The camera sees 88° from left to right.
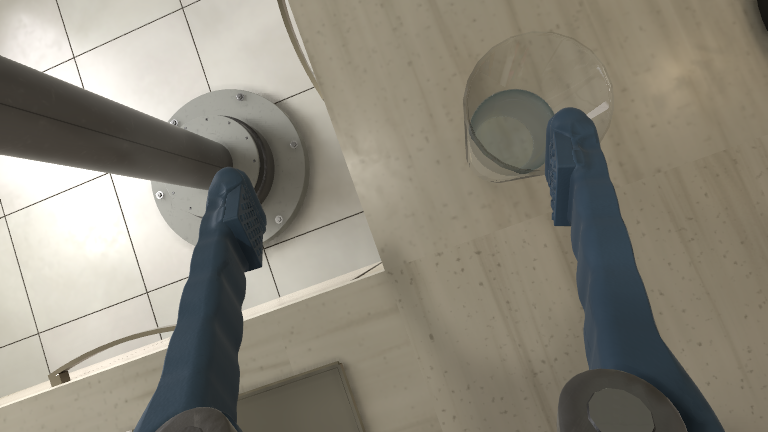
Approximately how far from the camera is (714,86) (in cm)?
33.7

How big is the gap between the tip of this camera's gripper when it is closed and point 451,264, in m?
0.203

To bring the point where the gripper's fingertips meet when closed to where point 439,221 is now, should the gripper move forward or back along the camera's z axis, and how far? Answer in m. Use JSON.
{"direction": "forward", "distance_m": 0.187}

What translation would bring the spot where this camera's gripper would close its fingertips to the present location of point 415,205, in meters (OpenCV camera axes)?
(0.024, 0.010, 0.190)

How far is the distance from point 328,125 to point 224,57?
1.454 ft

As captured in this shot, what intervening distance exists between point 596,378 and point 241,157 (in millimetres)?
1246

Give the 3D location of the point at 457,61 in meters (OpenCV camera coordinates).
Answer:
(0.067, -0.141, 0.365)

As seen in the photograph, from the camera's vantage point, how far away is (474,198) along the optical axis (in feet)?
1.178

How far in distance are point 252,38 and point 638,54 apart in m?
1.303

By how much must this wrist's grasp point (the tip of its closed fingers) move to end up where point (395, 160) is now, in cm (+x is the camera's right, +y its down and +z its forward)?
(0.6, -3.1, 19.4)

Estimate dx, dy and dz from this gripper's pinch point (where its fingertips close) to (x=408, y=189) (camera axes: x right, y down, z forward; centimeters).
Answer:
(1.8, -0.4, 19.1)

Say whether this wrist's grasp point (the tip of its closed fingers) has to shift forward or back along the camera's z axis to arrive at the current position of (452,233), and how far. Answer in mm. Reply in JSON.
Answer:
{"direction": "forward", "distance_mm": 185}

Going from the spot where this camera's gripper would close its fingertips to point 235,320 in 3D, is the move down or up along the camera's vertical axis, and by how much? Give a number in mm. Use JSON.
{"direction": "down", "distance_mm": 52}

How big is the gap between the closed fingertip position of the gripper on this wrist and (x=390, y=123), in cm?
20.6

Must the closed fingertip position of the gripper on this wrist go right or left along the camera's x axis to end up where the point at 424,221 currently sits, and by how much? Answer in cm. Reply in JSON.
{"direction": "right", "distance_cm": 3.2}

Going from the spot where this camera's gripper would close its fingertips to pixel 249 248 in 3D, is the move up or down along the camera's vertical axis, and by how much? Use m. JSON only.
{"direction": "down", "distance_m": 0.032}

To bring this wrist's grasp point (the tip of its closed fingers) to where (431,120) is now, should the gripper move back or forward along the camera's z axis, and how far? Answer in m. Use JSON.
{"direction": "forward", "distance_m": 0.191}

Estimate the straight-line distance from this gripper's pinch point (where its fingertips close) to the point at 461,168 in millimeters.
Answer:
198

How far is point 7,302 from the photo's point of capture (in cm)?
144.9

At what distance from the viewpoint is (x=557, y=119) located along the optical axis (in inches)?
5.91
